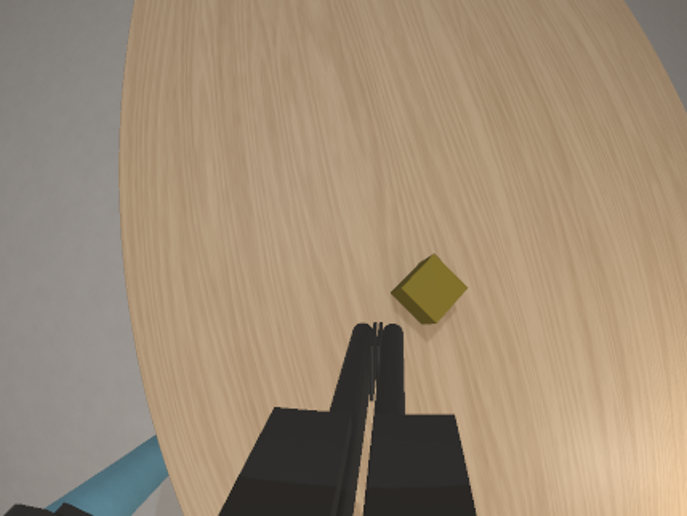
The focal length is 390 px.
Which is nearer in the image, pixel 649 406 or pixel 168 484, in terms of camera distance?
pixel 649 406

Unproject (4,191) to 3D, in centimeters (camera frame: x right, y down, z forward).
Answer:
(-128.1, -21.6, 108.2)

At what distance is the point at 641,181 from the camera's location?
509mm

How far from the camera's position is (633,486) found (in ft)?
1.35

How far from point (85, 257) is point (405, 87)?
3.667 feet

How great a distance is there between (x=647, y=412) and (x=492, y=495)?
28.2 cm

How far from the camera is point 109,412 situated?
1009mm

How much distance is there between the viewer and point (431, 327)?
43.0cm

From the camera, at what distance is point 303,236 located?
43.4cm

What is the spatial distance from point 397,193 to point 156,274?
294 millimetres

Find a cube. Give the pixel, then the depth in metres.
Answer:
(429,290), 0.385 metres

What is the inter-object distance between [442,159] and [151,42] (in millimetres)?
444

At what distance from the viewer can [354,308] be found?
0.42 meters

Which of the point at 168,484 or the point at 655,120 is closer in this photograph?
the point at 655,120

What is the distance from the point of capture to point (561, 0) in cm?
57.5

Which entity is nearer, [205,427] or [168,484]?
[205,427]

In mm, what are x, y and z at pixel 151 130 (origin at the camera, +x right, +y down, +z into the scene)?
(-244, -154, 437)

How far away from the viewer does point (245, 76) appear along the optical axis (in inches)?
18.28
